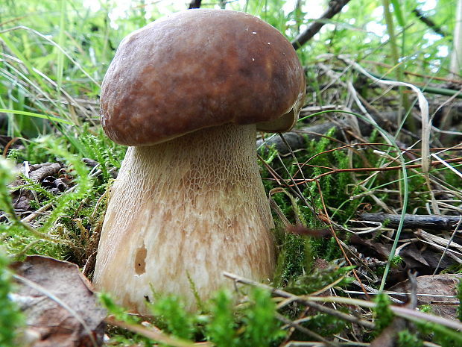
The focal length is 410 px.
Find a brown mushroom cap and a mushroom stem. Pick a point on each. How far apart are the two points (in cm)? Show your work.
Brown mushroom cap: pixel (200, 78), depth ≈ 14.6 cm
Mushroom stem: pixel (186, 218), depth ≈ 16.6 cm
Gap across the image ≈ 5.3 cm
Depth gap = 16.6 − 14.6 = 2.0 cm
Total distance = √(gap across the image² + depth gap²) = √(5.3² + 2.0²) = 5.7 cm
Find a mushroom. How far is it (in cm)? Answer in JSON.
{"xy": [191, 153], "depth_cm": 17.3}
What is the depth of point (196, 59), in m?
0.148
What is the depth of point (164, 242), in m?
0.163
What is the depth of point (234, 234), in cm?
16.9
